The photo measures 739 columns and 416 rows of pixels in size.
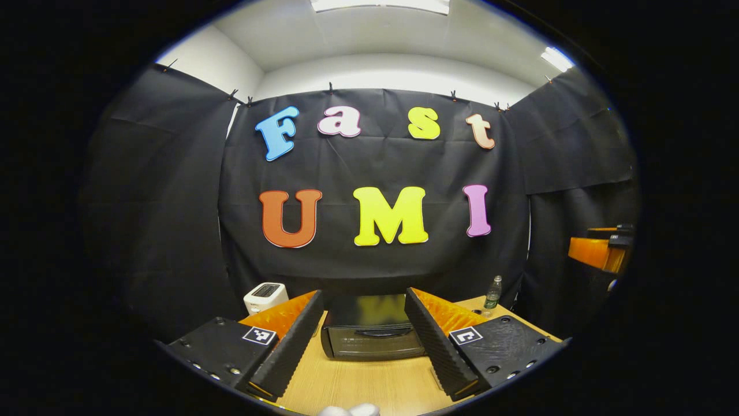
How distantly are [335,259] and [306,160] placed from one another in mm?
507

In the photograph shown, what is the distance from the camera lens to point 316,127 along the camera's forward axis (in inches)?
30.55

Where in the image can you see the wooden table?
(369, 384)

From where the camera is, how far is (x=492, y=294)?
0.47m

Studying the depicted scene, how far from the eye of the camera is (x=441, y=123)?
0.79m

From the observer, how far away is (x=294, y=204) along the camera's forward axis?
75.2 centimetres

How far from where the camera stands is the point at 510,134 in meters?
0.75

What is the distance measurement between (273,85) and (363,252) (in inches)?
49.64

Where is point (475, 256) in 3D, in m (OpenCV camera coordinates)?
(0.518, 0.238, 0.754)

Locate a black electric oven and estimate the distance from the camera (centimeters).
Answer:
(372, 335), 32.1 centimeters

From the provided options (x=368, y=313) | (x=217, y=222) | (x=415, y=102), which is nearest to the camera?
(x=368, y=313)

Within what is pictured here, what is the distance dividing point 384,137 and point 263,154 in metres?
0.60

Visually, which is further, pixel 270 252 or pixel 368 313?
pixel 270 252

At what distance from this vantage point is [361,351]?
0.34 metres

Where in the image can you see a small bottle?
(492,292)

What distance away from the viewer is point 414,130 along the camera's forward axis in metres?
0.79

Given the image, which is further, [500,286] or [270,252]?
[270,252]

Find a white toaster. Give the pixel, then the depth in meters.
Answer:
(264, 296), 0.491 meters

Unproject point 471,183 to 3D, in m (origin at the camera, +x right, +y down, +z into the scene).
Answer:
(0.498, -0.162, 0.775)

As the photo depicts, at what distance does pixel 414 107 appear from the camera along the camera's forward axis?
0.79 meters

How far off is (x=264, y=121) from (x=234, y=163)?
309 millimetres
